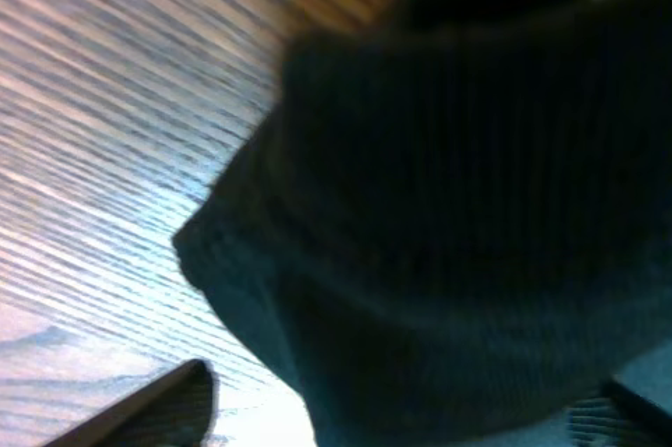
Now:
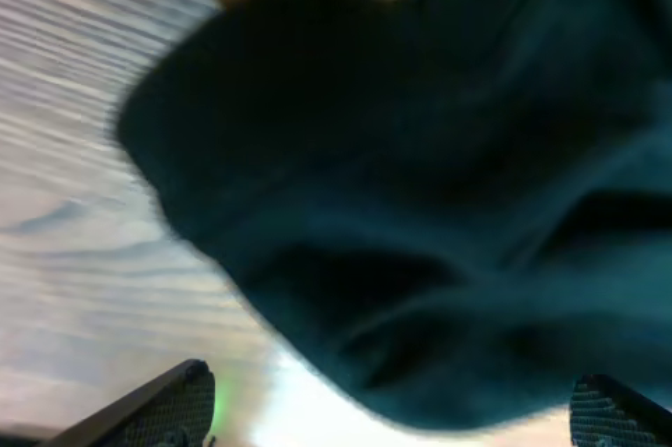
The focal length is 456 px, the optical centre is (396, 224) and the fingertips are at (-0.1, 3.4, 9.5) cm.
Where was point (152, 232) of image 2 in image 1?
[141, 366]
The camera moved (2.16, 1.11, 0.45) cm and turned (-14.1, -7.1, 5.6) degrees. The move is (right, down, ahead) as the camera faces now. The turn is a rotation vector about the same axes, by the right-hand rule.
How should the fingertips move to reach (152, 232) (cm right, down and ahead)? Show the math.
In image 1: (141, 366)
Lens distortion: small
Without the rotation = (141, 366) rotated by (14.1, 7.1, -5.6) degrees = (229, 264)
Parallax in x = 229 − 152 = 77 px
Pixels from centre = 229 − 396 = -167 px
Depth = (focal length × move right − pixels from centre × move ahead) / parallax = (456 × 2.16 − (-167) × 0.45) / 77 = (984.96 − (-75.15)) / 77 = 1060.11 / 77 = 13.8 cm
Right of the camera = (x − centre x) × depth / focal length = (152 − 396) × 13.8 / 456 = -7.4 cm
Down from the camera = (y − centre y) × depth / focal length = (232 − 224) × 13.8 / 456 = 0.2 cm
Offset = (right, down, depth) − fingertips = (-7.4, 0.2, 13.8) − (-0.1, 3.4, 9.5) = (-7.3, -3.2, 4.3) cm
Would closing now pinch that exact spot? no
